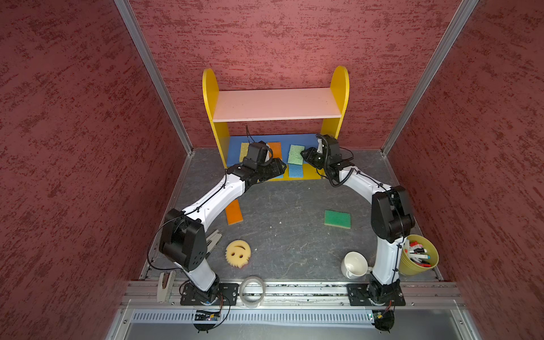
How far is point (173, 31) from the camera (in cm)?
79.2
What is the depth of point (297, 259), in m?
0.838
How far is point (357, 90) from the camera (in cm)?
97.8
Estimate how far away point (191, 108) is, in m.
1.066
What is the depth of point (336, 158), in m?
0.772
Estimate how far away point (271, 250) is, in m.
0.861
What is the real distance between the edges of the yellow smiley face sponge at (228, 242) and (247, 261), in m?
0.110
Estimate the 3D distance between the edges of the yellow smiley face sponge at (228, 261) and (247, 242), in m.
0.099
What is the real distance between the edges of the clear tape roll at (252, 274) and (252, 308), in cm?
10.5
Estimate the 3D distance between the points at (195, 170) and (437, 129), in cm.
118.6
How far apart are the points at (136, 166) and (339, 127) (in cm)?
82.4
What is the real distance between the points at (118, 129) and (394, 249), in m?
0.968
